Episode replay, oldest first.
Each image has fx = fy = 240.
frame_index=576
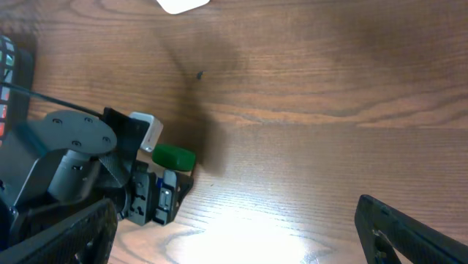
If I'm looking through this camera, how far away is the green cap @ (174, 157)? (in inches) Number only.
13.8
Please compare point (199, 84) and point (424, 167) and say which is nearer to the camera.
point (424, 167)
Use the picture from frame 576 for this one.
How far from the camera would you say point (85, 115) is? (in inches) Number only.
8.3
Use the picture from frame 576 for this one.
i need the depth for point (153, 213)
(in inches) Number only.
11.6
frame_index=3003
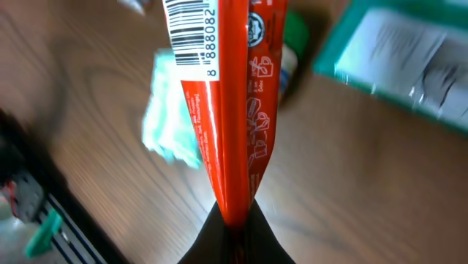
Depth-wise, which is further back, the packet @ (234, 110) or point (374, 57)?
point (374, 57)
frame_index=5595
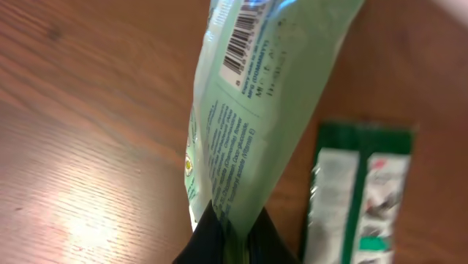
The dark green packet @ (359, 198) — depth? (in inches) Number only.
12.3
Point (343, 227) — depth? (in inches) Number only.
12.4
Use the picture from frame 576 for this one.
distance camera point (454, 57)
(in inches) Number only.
12.4
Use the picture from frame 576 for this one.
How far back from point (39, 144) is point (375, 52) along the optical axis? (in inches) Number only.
7.1
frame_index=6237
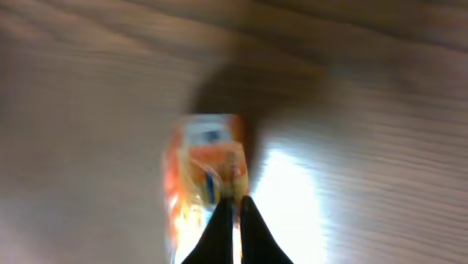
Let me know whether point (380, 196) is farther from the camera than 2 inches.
yes
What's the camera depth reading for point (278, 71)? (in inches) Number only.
4.5
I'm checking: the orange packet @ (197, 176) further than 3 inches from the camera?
yes
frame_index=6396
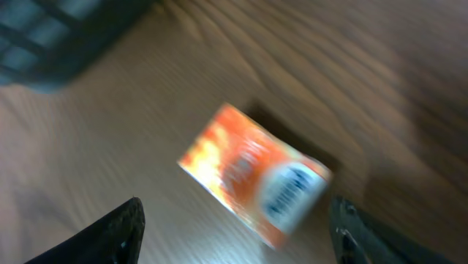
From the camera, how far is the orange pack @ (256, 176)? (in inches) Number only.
5.3
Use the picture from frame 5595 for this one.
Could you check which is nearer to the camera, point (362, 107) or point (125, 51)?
point (125, 51)
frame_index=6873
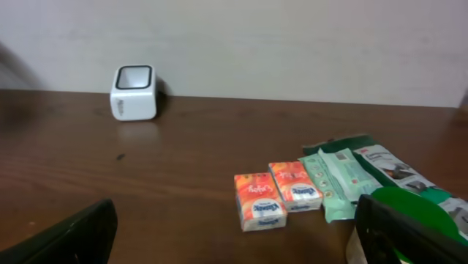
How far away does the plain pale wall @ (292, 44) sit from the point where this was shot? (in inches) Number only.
21.6
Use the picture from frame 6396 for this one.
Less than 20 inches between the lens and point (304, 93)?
yes
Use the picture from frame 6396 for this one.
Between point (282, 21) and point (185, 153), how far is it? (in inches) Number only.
5.3
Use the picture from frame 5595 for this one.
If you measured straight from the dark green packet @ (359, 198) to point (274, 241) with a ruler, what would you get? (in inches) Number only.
11.8
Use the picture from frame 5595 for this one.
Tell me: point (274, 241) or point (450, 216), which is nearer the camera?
point (274, 241)
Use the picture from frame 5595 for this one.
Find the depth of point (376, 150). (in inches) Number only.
12.3
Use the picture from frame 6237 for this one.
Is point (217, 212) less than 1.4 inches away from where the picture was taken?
no
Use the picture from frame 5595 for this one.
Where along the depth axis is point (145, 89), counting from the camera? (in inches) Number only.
10.4
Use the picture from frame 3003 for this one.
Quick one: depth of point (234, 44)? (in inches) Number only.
2.4
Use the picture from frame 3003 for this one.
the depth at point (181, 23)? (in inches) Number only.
2.5
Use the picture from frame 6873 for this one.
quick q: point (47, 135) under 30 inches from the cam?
yes
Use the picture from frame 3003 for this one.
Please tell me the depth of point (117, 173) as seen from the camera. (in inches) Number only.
12.8
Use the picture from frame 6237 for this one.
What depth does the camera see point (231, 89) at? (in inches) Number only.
4.8
